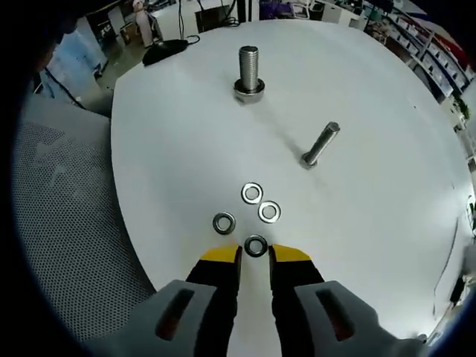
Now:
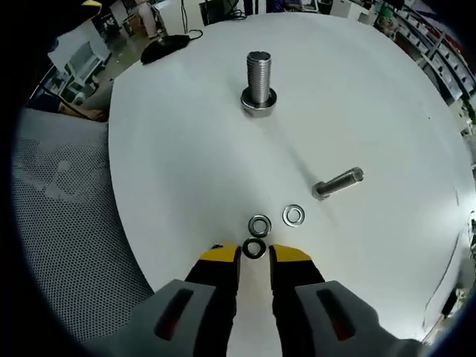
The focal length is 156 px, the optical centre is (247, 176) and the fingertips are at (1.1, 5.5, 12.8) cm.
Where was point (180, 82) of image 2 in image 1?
[180, 79]
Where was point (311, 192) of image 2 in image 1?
[299, 163]
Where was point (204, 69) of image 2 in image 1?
[202, 68]
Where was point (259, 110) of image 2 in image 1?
[250, 96]
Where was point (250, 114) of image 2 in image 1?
[242, 101]
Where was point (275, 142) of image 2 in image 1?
[265, 122]
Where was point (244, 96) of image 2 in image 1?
[236, 86]
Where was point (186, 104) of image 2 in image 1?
[185, 96]
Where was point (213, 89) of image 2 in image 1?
[209, 83]
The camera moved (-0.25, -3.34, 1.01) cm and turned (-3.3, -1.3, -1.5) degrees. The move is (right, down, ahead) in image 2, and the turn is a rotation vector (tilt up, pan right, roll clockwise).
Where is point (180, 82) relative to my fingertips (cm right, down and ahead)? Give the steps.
In image 1: (180, 79)
Lens distortion: too large to triangulate
Depth by eye ≈ 17.8 cm
Right of the camera ≈ -9.6 cm
Down from the camera ≈ -13.4 cm
Offset = (right, down, depth) - fingertips = (-9.6, -13.4, 17.8) - (1.1, 5.5, 12.8) = (-10.7, -18.9, 5.0) cm
If I closed now, would that point be between the fingertips? no
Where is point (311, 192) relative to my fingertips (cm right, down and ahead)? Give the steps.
In image 1: (299, 163)
Lens distortion: small
With the camera's turn undone = (299, 163) rotated by (3.3, 1.3, 1.5) degrees = (304, 155)
Parallax in y = 155 - 192 = -37 px
Pixels from centre = 155 - 176 = -21 px
Depth = (focal length × move down - pixels from centre × move ahead) / parallax = (156 × (-3.34) - (-21) × 1.01) / (-37) = (-521.04 - (-21.21)) / (-37) = -499.83 / (-37) = 13.5 cm
Right of the camera ≈ 5.9 cm
Down from the camera ≈ 1.4 cm
Offset = (right, down, depth) - fingertips = (5.9, 1.4, 13.5) - (1.1, 5.5, 12.8) = (4.8, -4.1, 0.7) cm
If I closed now, would that point be between the fingertips? no
